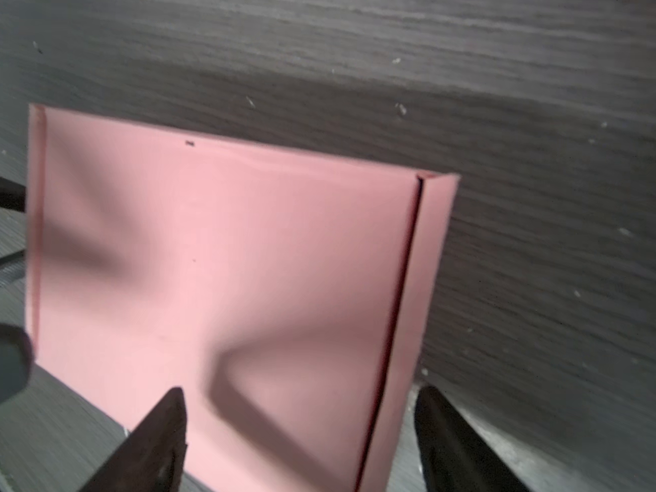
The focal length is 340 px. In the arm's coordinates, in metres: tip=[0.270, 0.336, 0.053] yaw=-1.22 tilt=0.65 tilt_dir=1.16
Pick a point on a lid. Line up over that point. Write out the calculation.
Lid: at (218, 261)
Going straight down, the gripper lands at: (299, 403)
Gap right in the picture ≈ -0.023 m
Gap up in the picture ≈ 0.037 m
Picture right, in the arm's axes = (cos(yaw), sin(yaw)) = (cos(-1.22), sin(-1.22)) = (0.344, -0.939)
Picture up, in the arm's axes = (-sin(yaw), cos(yaw)) = (0.939, 0.344)
Move = gap right × picture right + gap up × picture up = -0.023 × (0.344, -0.939) + 0.037 × (0.939, 0.344) = (0.027, 0.034) m
Goal = tip + move = (0.270, 0.336) + (0.027, 0.034) = (0.297, 0.370) m
Length of the move = √(0.027² + 0.034²) = 0.043 m
Already lined up (within 0.02 m)? 0.043 ≥ 0.02, so no
